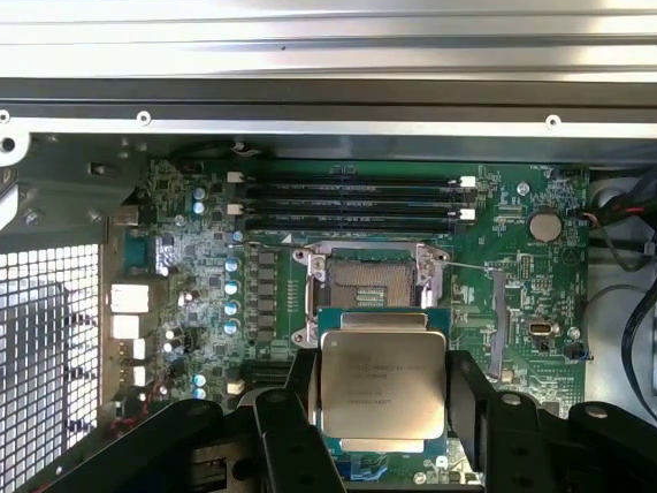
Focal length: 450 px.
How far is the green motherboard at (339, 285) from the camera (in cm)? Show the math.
Real span: about 28.4 cm
Edges: (166, 283), (585, 290)
Span in pixels = sqrt((585 - 166)^2 + (290 - 283)^2) = 419 px
Distance = focal length * real span / span in pixels = 450 * 28.4 / 419 = 30.5 cm
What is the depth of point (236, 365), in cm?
30.9
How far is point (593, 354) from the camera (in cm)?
31.3
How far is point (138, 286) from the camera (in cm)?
28.3
